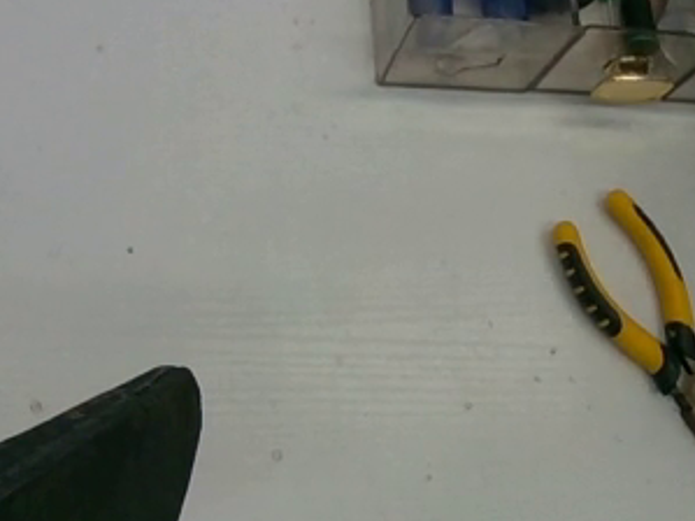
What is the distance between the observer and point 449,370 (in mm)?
401

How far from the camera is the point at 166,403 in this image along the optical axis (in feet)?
0.470

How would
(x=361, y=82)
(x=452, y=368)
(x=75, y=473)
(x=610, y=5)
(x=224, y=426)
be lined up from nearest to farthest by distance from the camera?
(x=75, y=473) → (x=224, y=426) → (x=452, y=368) → (x=361, y=82) → (x=610, y=5)

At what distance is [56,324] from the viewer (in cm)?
37.3

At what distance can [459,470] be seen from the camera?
39.0cm

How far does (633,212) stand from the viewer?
43.3 centimetres

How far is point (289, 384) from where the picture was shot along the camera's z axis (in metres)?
0.385

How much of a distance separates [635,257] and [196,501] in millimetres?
234

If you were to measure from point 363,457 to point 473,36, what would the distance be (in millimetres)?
186

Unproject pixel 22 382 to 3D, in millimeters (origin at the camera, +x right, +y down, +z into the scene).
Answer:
(-121, 46, 365)

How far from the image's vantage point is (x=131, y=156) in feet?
1.304

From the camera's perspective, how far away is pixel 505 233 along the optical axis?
0.425 m

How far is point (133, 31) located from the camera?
1.352 feet

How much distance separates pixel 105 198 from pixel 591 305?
0.706 ft

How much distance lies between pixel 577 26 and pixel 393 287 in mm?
140

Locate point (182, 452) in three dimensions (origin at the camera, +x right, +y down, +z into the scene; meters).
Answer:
(-0.026, 0.031, 0.150)

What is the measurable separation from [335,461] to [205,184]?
0.423ft

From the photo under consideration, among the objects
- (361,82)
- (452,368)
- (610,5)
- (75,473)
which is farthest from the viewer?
(610,5)

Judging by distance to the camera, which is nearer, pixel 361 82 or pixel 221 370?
pixel 221 370

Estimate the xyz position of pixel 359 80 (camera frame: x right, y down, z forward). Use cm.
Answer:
(0.7, -8.3, 43.0)

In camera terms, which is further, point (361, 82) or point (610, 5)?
point (610, 5)

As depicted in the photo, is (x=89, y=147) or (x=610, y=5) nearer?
(x=89, y=147)

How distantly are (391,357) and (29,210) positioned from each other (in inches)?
6.16
